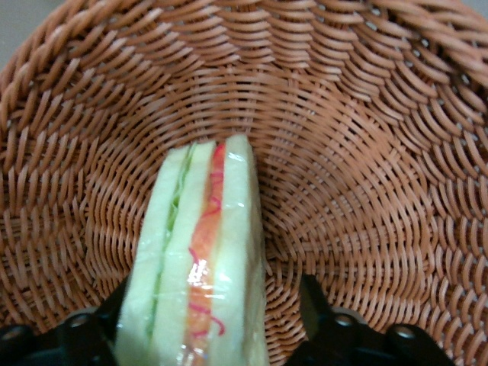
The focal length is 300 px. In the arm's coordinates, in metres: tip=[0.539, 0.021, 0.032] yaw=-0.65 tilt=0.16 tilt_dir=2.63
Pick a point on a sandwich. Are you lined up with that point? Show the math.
Sandwich: at (203, 259)
Where the gripper would land: (231, 265)
Gap right in the image: about 0.002 m
Gap up in the image: about 0.032 m
Image right, in the arm's axes = (cos(yaw), sin(yaw)) = (cos(-0.65), sin(-0.65)) = (0.796, -0.605)
Image up, in the arm's axes = (-sin(yaw), cos(yaw)) = (0.605, 0.796)
Move = gap right * image right + gap up * image up = 0.002 * (0.796, -0.605) + 0.032 * (0.605, 0.796) = (0.021, 0.024) m
New position = tip + move = (0.539, 0.021) + (0.021, 0.024) = (0.560, 0.045) m
Distance to move = sqrt(0.021^2 + 0.024^2) = 0.032 m
Lined up (within 0.02 m)? 0.032 >= 0.02, so no
